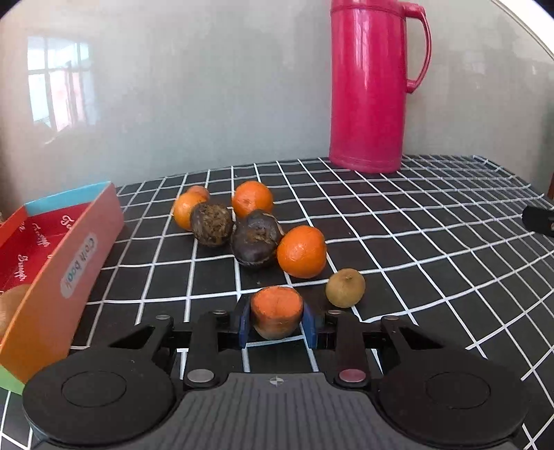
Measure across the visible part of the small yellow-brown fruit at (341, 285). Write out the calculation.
Real size ≈ 2.7 cm
Edges: (328, 278), (362, 297)
Apparent size = √((362 - 328)² + (297 - 278)²) = 39 px
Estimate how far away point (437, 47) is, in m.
0.377
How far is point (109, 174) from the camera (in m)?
0.417
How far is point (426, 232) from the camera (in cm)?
24.9
